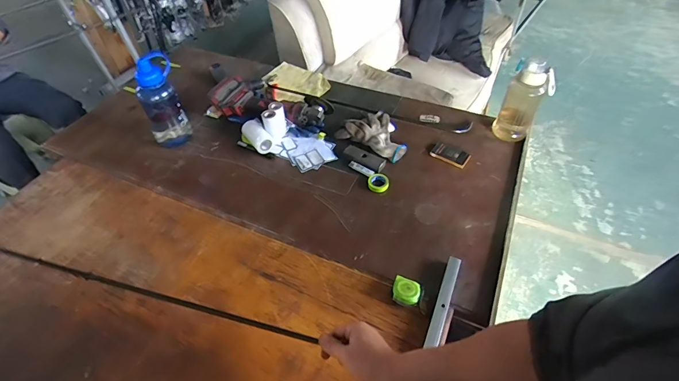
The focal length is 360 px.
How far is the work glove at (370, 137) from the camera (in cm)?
110.1
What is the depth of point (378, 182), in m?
0.99
